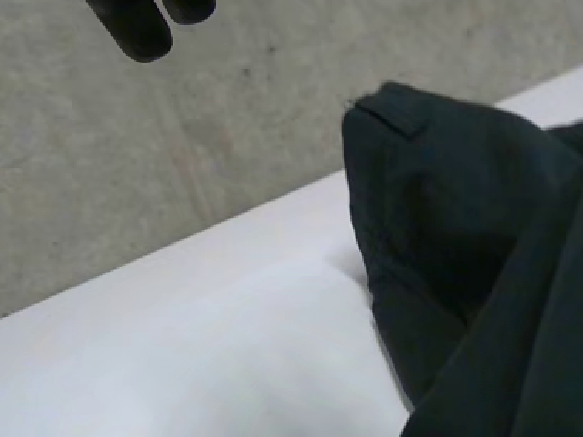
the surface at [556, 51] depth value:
85.0cm.
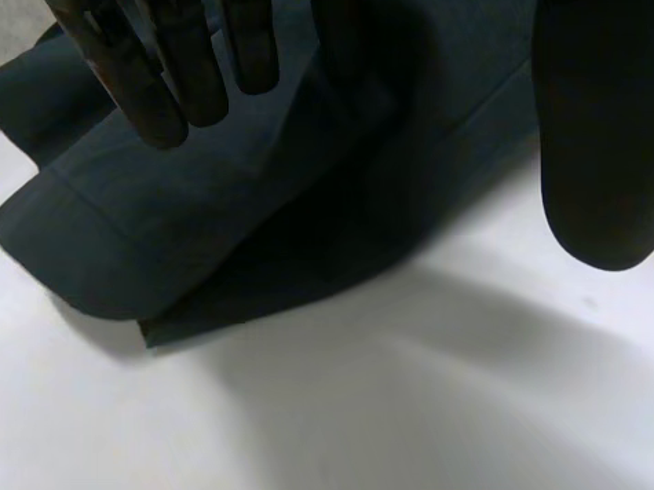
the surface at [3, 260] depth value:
32.3cm.
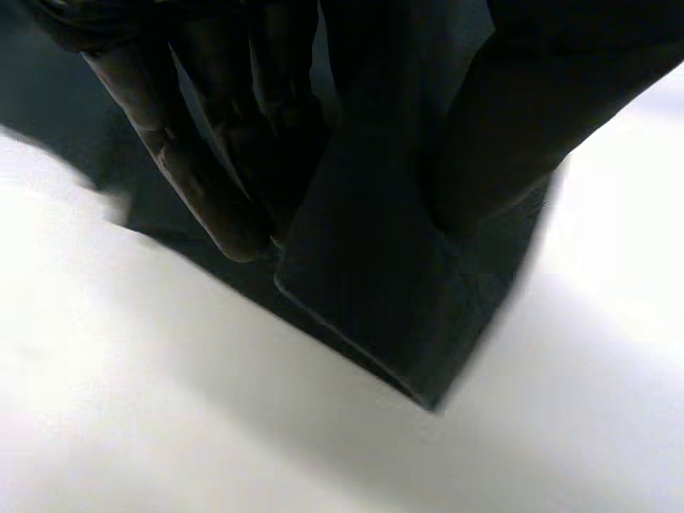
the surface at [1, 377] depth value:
21.2cm.
